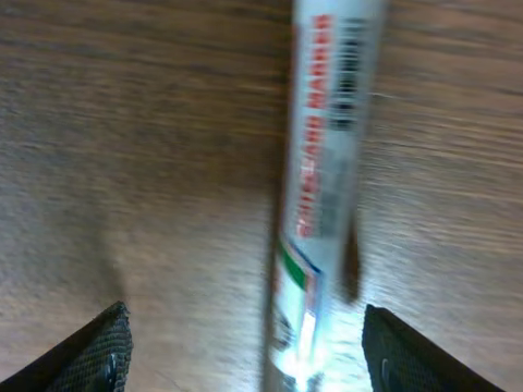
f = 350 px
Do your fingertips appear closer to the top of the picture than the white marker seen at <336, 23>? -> no
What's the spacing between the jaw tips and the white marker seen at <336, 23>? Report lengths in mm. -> approx. 75 millimetres
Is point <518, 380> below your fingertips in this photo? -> yes
